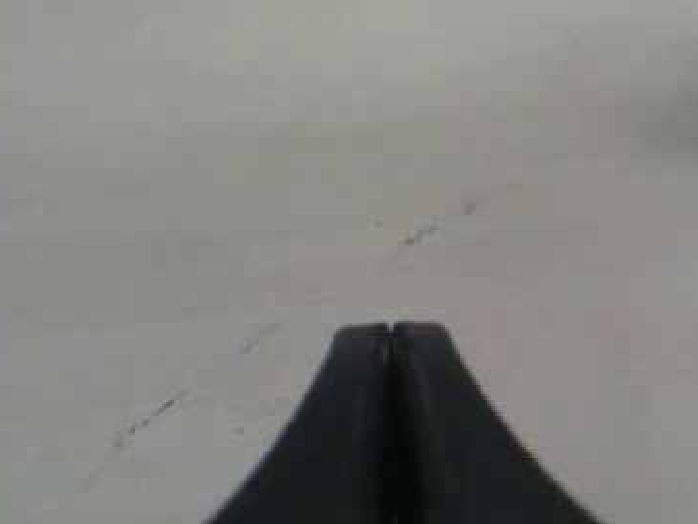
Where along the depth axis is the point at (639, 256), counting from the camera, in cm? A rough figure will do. 35
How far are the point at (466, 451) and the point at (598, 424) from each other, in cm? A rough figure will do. 22
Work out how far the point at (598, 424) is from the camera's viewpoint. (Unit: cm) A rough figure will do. 30
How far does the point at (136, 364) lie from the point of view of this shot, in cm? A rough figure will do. 35
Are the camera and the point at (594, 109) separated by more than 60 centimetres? No
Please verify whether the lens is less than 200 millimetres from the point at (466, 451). Yes
